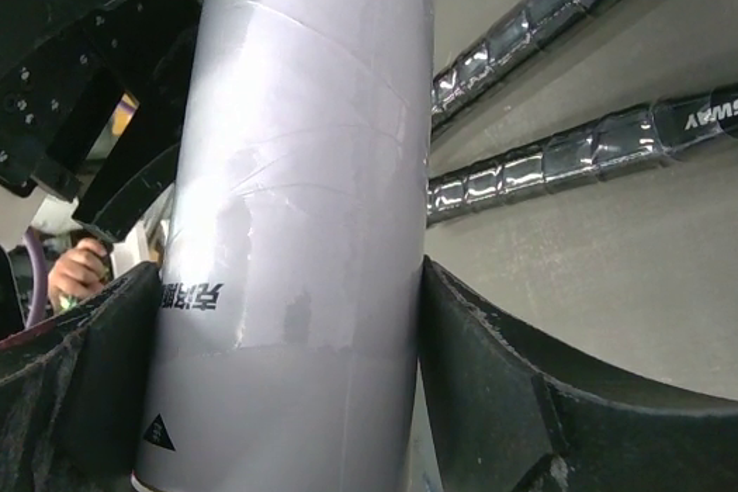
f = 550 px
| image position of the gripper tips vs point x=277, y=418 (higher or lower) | higher |
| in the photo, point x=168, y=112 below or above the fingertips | above |
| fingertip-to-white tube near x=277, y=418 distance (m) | 0.050 |
